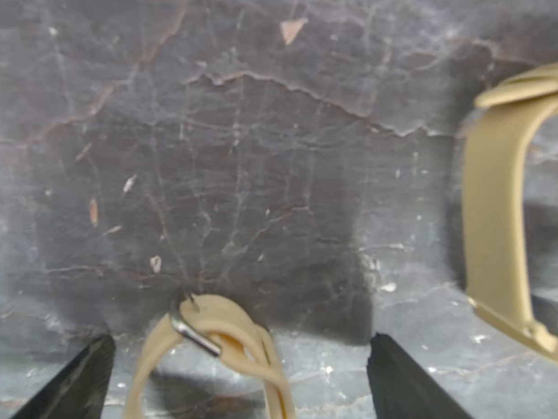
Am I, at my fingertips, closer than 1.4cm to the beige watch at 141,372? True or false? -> False
